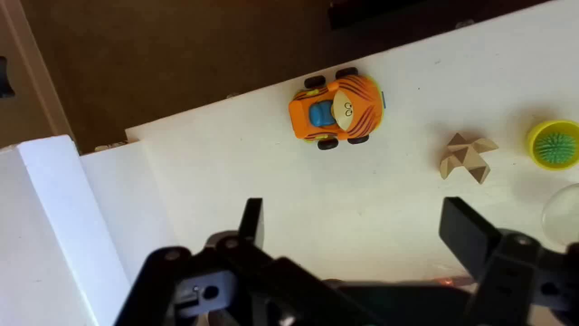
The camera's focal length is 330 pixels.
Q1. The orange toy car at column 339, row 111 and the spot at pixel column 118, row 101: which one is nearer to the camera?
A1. The orange toy car at column 339, row 111.

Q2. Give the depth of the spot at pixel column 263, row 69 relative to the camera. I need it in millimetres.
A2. 1218 millimetres.

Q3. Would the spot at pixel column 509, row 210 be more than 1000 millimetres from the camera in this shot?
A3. No.

